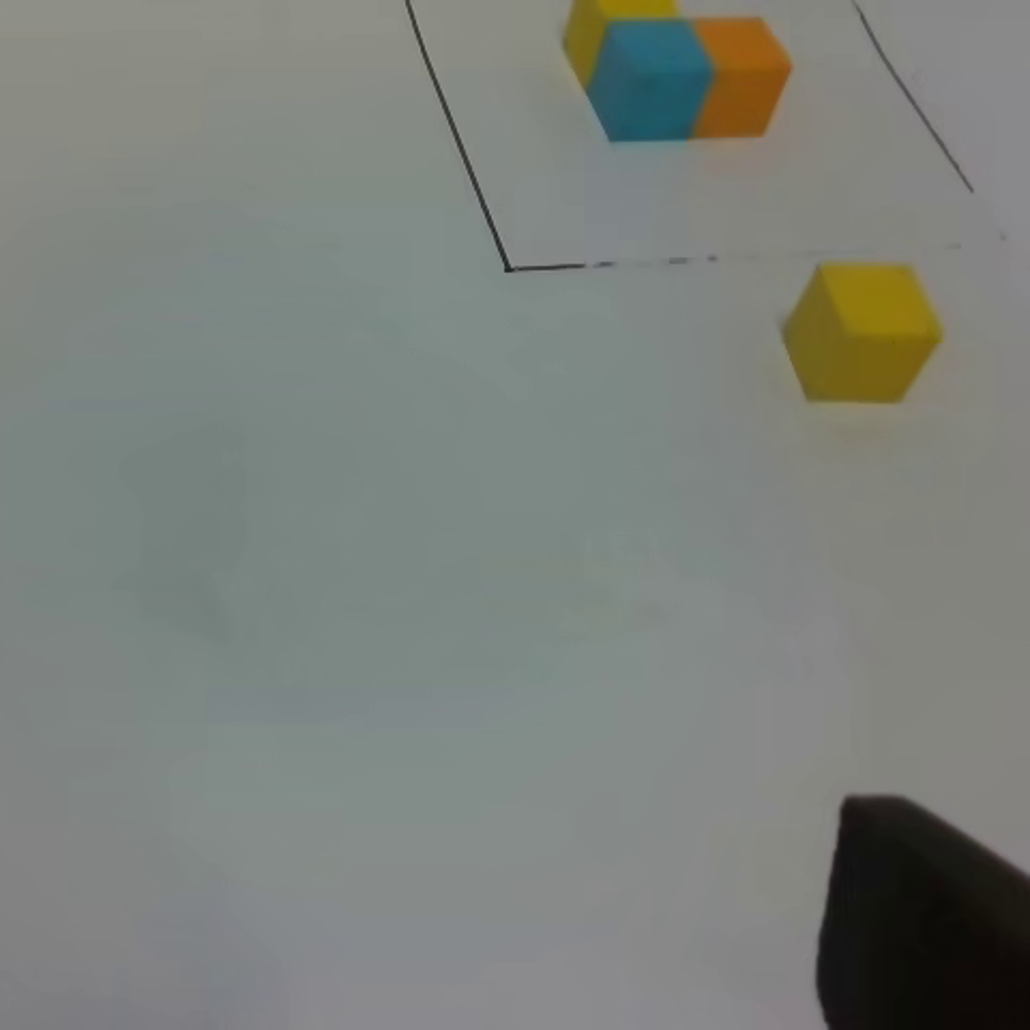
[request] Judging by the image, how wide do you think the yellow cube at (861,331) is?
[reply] 0.059 m.
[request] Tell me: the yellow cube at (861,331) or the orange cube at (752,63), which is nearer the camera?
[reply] The yellow cube.
